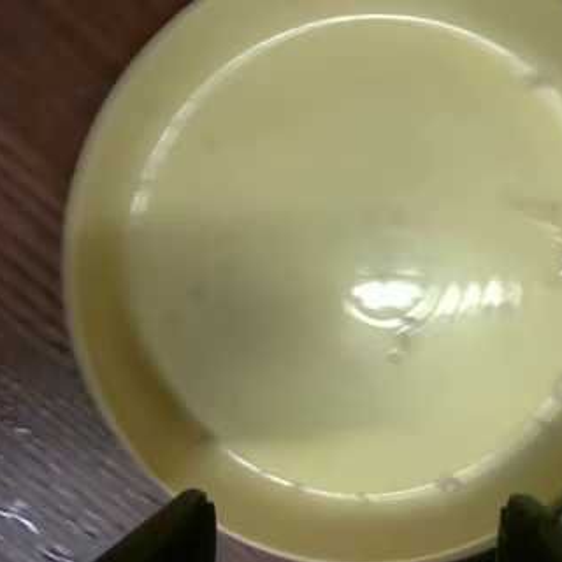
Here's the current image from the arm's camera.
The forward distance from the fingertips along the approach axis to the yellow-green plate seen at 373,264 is 10.7 centimeters.
